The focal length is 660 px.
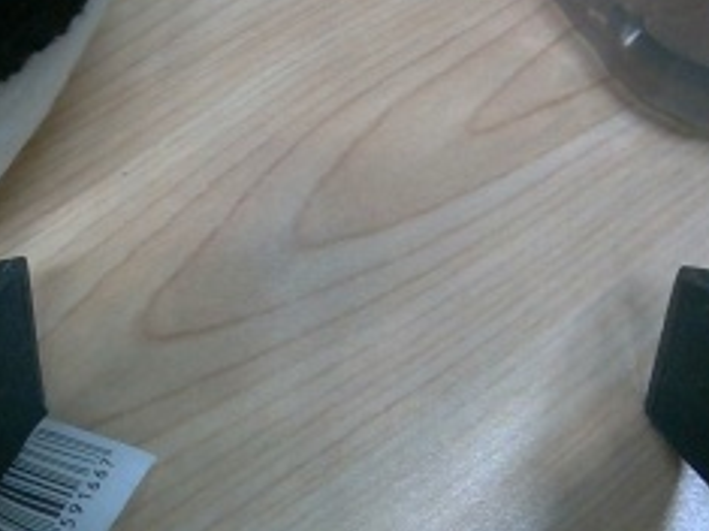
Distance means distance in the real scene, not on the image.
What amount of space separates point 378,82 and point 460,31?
0.069 feet

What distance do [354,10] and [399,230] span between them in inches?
1.98

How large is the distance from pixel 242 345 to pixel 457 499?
3.8 cm

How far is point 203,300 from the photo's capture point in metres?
0.101

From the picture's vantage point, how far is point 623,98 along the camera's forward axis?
128mm

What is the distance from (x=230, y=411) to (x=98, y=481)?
0.021m

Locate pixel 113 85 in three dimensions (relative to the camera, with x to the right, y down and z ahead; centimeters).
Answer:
(-4.5, -3.3, 11.8)

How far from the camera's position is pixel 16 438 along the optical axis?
0.077m

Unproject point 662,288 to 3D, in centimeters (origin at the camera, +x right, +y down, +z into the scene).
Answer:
(4.9, 0.4, 11.1)

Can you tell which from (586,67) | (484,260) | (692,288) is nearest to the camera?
(692,288)

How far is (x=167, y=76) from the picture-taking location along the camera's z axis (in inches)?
4.72

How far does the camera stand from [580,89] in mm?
128

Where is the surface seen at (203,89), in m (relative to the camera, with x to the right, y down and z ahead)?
(-0.028, -0.033, 0.119)

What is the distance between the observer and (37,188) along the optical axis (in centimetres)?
10.7

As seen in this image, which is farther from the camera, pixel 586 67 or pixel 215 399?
pixel 586 67

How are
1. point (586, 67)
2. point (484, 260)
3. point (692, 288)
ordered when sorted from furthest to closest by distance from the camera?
point (586, 67)
point (484, 260)
point (692, 288)

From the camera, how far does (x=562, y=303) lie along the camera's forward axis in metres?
0.108

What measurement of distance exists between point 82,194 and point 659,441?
98 millimetres

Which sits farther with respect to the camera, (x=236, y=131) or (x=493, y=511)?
(x=236, y=131)

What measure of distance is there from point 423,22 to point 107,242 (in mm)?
75

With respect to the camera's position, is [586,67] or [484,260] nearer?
[484,260]

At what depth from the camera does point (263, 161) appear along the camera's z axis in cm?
11.4

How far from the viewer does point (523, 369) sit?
0.336ft
